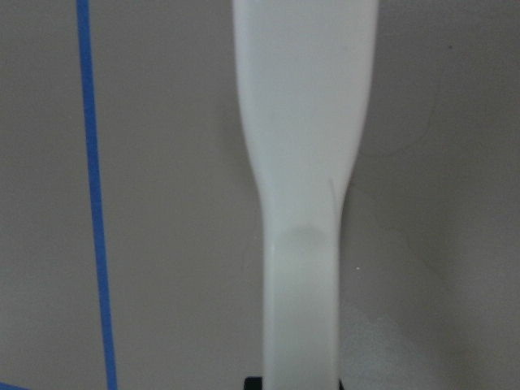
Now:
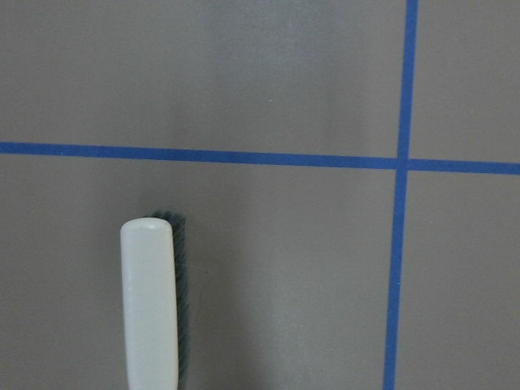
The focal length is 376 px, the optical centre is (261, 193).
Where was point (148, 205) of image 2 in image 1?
out of view
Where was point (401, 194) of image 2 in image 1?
out of view
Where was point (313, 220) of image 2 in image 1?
out of view
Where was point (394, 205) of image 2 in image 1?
out of view
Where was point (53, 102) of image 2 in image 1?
out of view
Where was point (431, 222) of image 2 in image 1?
out of view
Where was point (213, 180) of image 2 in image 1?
out of view
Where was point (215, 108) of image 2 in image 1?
out of view
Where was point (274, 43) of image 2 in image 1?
out of view
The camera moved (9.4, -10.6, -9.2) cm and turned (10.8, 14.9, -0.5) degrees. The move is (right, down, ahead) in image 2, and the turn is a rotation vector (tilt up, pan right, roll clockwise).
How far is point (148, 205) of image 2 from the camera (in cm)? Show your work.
In image 1: out of view, so can't triangulate
Depth ≈ 32.5 cm
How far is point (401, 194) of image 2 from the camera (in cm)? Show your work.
In image 1: out of view, so can't triangulate
Depth ≈ 32.3 cm
